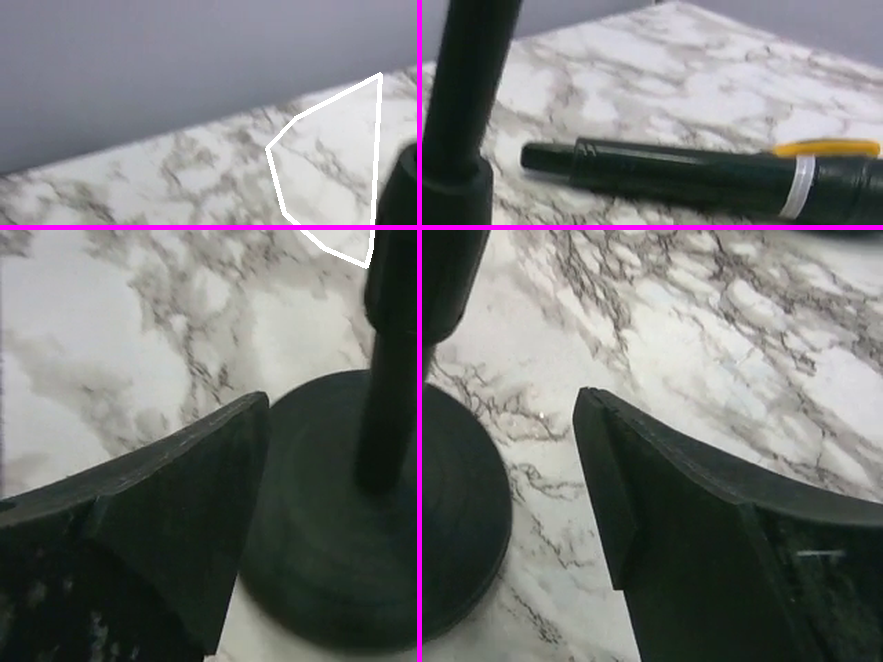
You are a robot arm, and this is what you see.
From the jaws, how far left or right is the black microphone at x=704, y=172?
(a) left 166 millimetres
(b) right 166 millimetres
b
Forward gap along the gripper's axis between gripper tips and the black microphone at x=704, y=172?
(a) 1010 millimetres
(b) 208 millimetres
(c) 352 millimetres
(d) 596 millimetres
b
